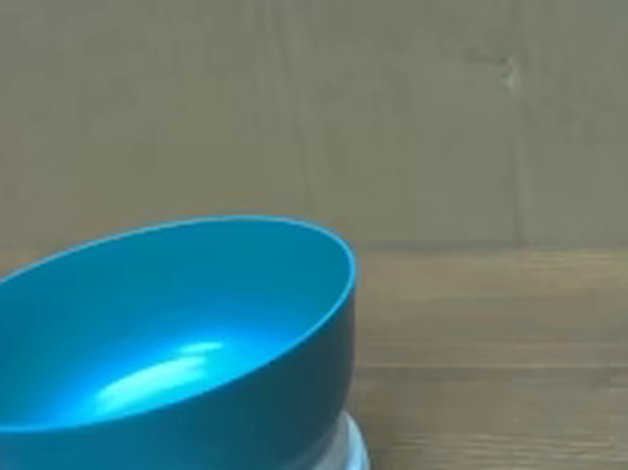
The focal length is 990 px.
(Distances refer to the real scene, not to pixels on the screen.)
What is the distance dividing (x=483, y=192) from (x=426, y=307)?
10.2 cm

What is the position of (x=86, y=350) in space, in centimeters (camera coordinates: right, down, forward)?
(-9.8, 5.1, 45.8)

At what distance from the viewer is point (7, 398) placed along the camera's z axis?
437mm

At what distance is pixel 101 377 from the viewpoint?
1.506 ft

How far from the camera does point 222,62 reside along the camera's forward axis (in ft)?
2.245

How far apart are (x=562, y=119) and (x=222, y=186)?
0.816 ft

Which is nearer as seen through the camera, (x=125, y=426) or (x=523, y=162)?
(x=125, y=426)

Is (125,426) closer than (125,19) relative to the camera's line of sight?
Yes

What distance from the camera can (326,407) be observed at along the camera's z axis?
365 mm

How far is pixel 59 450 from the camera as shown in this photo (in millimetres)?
323

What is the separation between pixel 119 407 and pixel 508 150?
0.298 m

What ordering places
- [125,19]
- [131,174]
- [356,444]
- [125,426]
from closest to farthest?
[125,426] < [356,444] < [125,19] < [131,174]

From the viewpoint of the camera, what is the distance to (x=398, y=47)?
62.9cm

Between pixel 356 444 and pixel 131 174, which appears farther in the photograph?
pixel 131 174

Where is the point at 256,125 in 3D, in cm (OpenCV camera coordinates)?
(-3.6, -7.3, 69.1)

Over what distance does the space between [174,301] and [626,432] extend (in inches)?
8.38

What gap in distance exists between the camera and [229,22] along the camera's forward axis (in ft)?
2.204

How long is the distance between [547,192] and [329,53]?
0.546 feet

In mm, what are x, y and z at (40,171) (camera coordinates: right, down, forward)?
(-196, -46, 781)

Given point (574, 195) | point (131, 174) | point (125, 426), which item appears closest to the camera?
point (125, 426)

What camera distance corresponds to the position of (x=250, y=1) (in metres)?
0.660

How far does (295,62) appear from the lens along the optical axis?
662 mm

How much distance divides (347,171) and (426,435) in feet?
0.851
